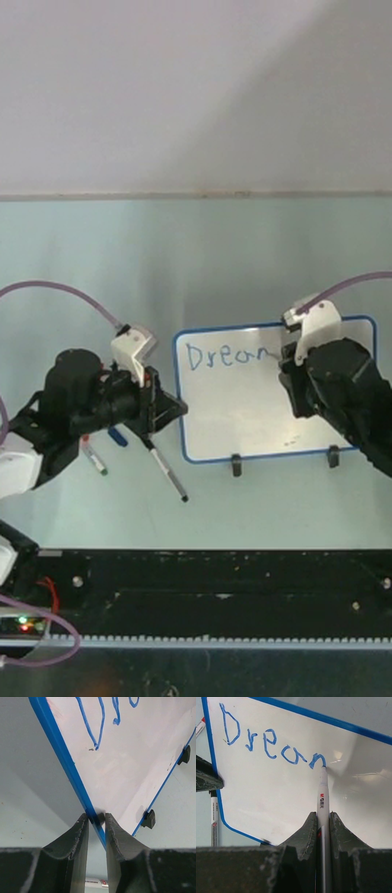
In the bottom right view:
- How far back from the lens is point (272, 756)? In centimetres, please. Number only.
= 19.7
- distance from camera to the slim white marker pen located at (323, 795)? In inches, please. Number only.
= 5.7
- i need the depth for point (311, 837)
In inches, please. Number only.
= 3.5
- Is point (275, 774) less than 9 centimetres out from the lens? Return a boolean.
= False
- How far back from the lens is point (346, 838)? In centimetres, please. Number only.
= 8.4
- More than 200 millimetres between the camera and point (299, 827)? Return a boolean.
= True
